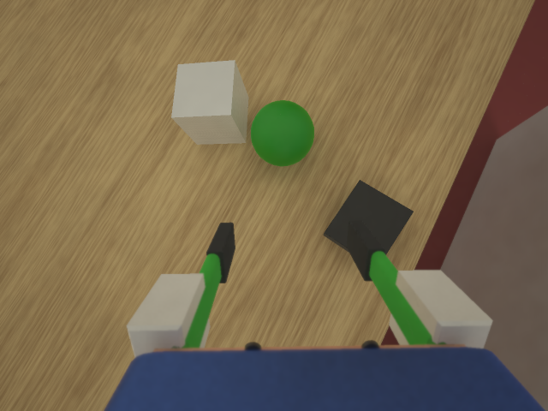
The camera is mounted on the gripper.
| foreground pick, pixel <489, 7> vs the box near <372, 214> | box near <372, 214> |
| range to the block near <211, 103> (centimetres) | 26 |
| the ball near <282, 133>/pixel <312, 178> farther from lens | pixel <312, 178> |
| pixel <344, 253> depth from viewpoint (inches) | 11 |
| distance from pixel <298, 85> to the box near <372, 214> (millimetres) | 184 |
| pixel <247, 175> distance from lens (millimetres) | 308 |
